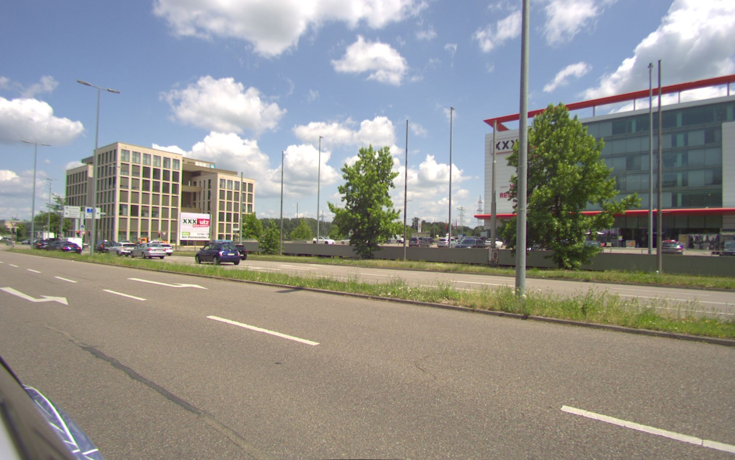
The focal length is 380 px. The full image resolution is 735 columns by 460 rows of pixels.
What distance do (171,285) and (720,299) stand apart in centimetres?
1747

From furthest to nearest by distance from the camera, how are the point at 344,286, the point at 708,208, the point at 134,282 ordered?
the point at 708,208, the point at 134,282, the point at 344,286

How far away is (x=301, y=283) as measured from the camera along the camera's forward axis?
11.3 metres

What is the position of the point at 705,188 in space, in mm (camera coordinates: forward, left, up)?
(63597, -57171, 6434)

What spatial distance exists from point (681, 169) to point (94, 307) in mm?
84520

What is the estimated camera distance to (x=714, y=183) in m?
63.1

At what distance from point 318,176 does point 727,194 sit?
2602 inches

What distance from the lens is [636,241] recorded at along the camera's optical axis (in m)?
69.2

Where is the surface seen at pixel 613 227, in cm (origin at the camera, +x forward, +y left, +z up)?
(2370, -1560, 4)

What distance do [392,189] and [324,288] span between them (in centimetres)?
2577

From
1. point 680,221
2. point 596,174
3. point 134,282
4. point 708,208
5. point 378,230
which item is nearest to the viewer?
point 134,282

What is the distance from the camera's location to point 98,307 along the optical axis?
834 cm

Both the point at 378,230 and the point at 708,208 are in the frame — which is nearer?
the point at 378,230

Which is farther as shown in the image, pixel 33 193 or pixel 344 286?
pixel 33 193

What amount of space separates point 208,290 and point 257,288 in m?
1.40

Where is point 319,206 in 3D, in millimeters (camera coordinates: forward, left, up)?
(46621, 5234, 2596)

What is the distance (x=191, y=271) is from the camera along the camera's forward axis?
15.6 m

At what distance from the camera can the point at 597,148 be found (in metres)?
22.7

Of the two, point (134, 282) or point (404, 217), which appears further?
point (404, 217)

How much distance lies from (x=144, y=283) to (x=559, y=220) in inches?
858

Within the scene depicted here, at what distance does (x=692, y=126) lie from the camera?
6487 centimetres

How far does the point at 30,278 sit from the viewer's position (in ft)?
48.4

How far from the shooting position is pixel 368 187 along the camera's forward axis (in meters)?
32.7
